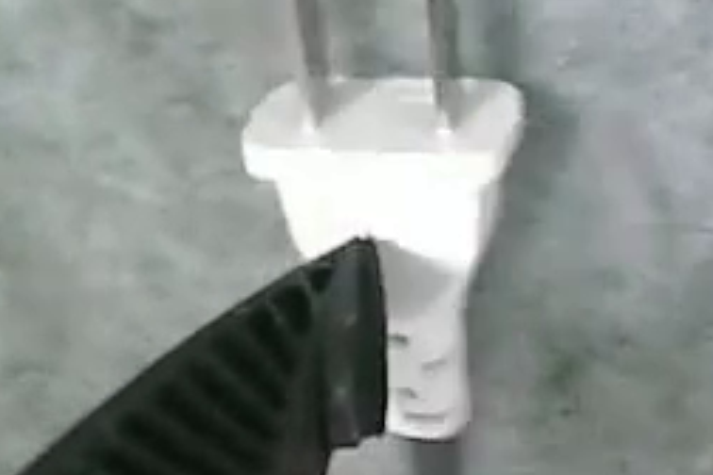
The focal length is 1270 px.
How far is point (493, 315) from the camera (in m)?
0.134
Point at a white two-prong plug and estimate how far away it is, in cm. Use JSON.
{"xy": [389, 159], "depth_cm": 11.3}
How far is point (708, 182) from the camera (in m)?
0.125
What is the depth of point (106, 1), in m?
0.121
